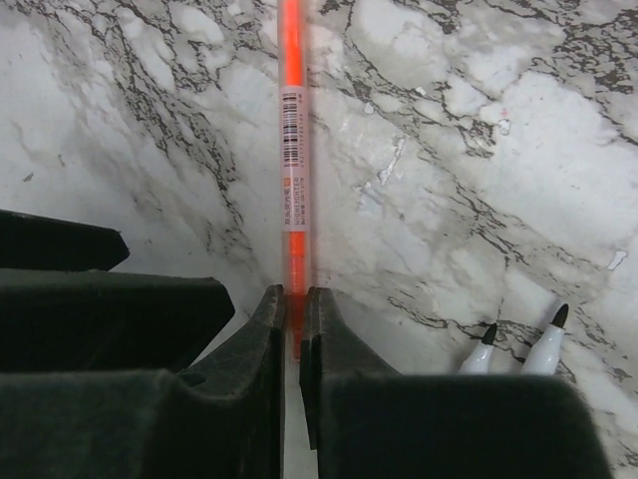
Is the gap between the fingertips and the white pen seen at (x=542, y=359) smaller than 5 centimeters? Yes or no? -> no
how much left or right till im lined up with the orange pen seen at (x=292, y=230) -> 0.3 centimeters to the left, more or less.
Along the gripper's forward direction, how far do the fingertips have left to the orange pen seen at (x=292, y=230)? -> That'd be 1.7 centimeters.
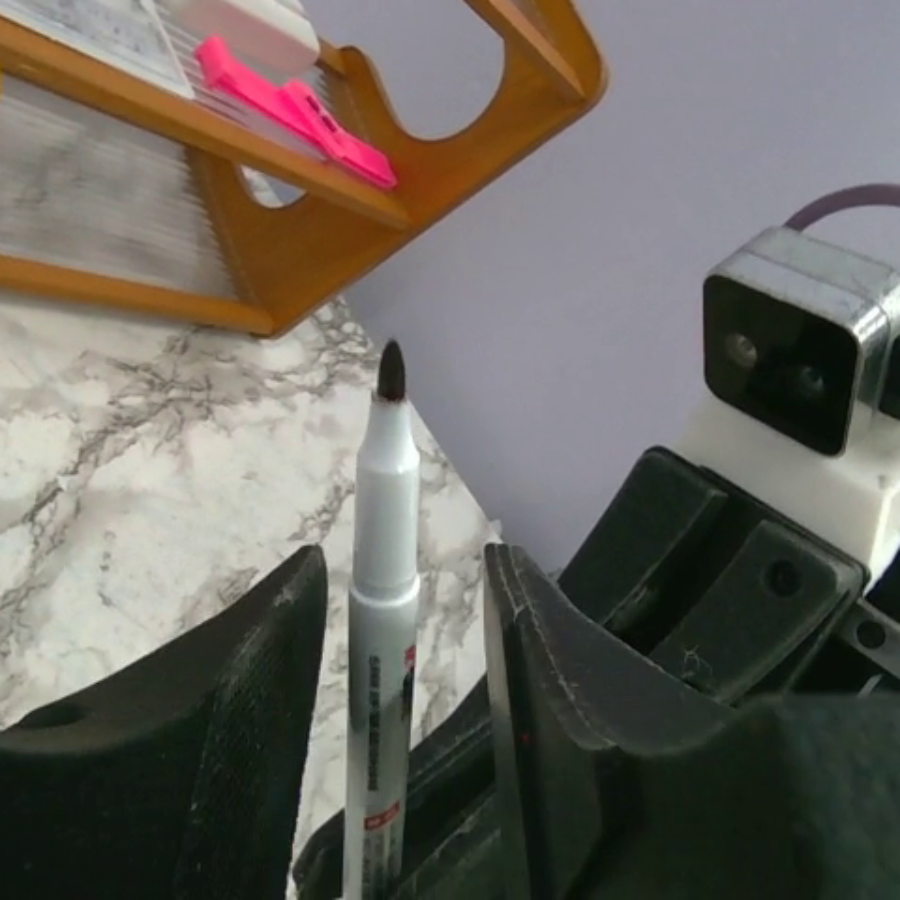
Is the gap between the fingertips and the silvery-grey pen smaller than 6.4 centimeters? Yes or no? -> yes
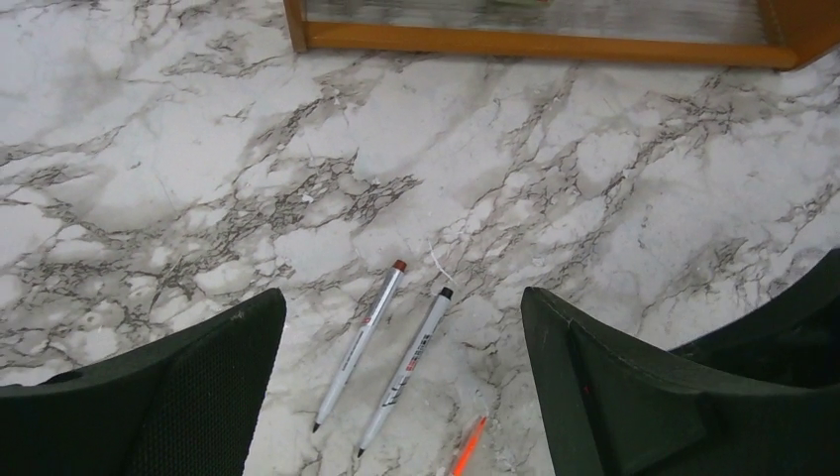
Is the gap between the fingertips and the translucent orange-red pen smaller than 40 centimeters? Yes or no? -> yes
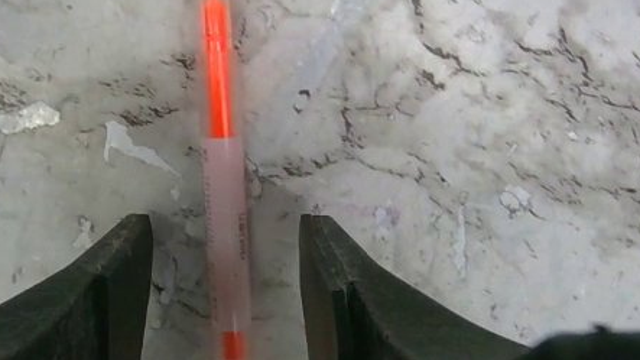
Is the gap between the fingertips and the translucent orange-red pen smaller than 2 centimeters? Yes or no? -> yes
